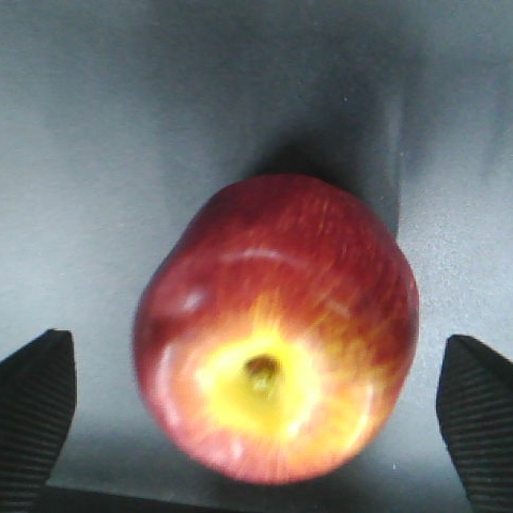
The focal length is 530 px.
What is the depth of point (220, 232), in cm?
13.0
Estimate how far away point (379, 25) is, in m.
0.155
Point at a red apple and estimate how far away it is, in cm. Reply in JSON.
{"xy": [276, 323], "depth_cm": 11.8}
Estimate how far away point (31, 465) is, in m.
0.094
